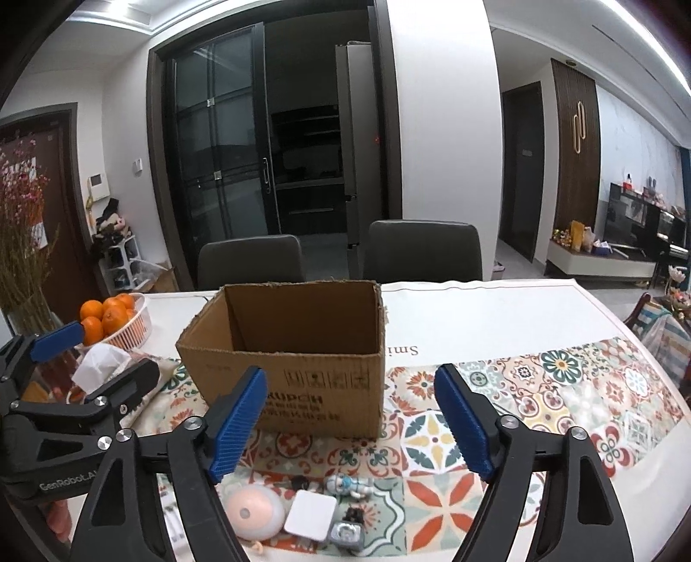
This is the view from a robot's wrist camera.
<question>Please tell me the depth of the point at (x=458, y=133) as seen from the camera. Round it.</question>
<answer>112 centimeters</answer>
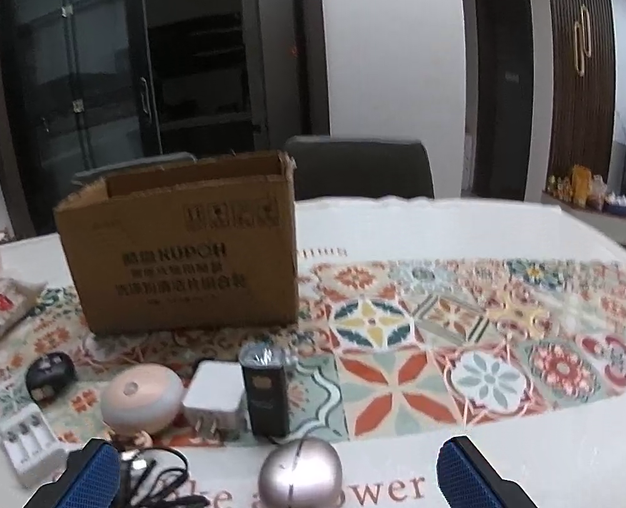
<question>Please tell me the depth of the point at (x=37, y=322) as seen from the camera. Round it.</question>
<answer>40 centimeters</answer>
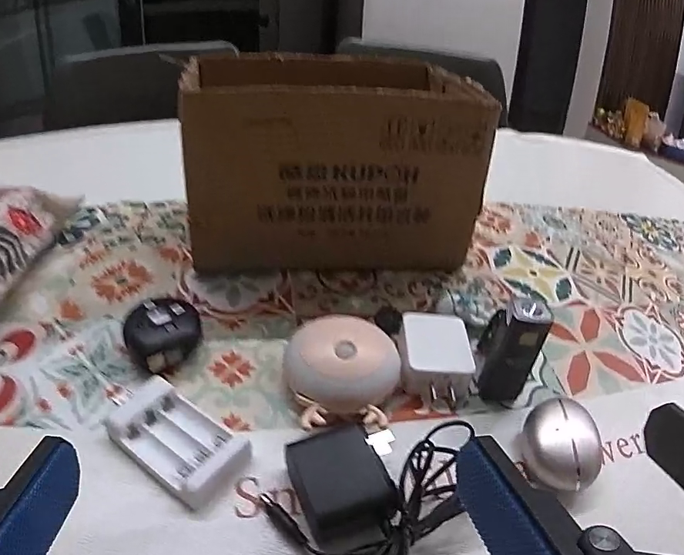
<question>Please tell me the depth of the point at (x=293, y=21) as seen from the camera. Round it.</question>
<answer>154 centimeters</answer>
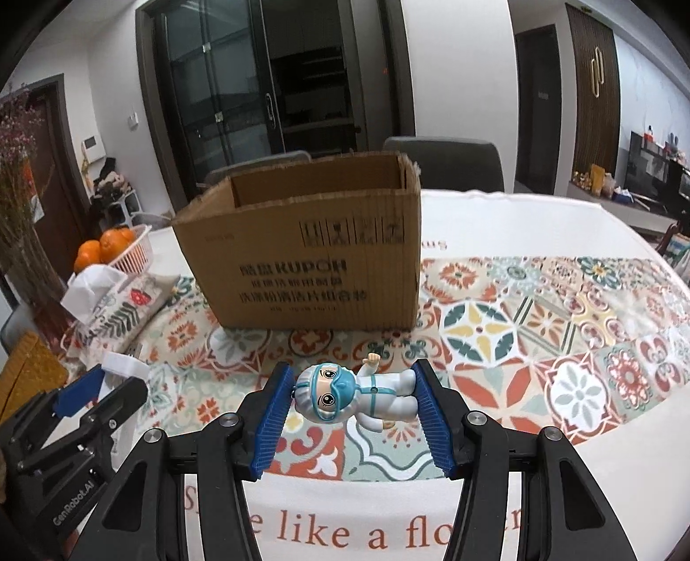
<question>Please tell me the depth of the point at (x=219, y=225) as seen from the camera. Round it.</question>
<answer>22 centimeters</answer>
